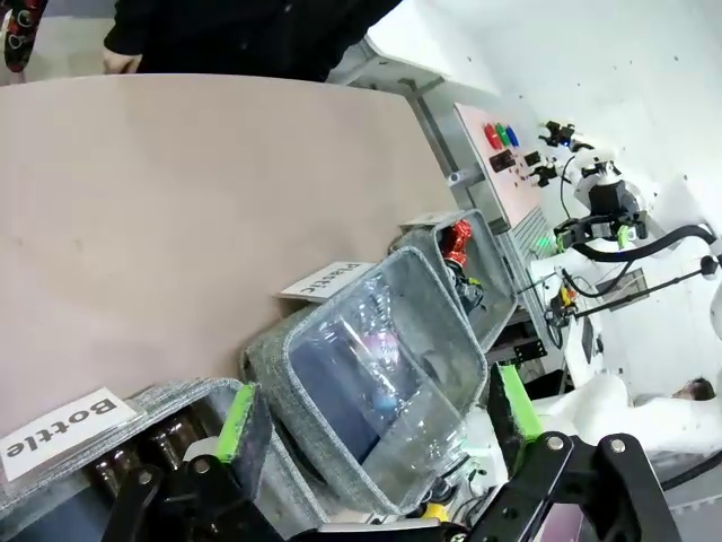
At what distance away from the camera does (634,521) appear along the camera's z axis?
0.064 m

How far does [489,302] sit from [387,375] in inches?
15.66

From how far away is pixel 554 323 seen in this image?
186.6 cm

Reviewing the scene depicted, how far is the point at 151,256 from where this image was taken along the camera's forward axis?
357 millimetres

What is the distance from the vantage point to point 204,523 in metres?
0.082

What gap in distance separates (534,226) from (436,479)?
1946mm

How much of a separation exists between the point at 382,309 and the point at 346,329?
0.084 m

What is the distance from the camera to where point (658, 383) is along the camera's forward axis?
2699 millimetres

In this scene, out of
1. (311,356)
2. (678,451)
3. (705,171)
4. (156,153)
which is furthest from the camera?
(705,171)

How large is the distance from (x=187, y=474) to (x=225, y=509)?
17 millimetres

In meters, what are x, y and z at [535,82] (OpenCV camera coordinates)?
(1.282, -1.430, 2.595)

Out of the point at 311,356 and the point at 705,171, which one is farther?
the point at 705,171

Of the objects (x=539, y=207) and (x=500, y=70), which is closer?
(x=539, y=207)

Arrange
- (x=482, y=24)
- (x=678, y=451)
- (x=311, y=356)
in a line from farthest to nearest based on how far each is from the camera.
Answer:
(x=482, y=24) > (x=678, y=451) > (x=311, y=356)

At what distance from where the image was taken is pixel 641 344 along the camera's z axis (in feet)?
8.877

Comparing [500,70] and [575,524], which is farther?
[500,70]

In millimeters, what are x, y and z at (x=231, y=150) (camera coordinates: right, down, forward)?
(-161, -157, 475)

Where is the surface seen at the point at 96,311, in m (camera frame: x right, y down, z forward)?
(-0.228, 0.029, 0.300)

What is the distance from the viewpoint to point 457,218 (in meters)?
0.725

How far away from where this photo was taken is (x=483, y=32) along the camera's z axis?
2632mm

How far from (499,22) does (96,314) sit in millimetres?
3218

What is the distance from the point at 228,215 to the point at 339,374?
23.1cm

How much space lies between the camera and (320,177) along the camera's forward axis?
1.951 feet
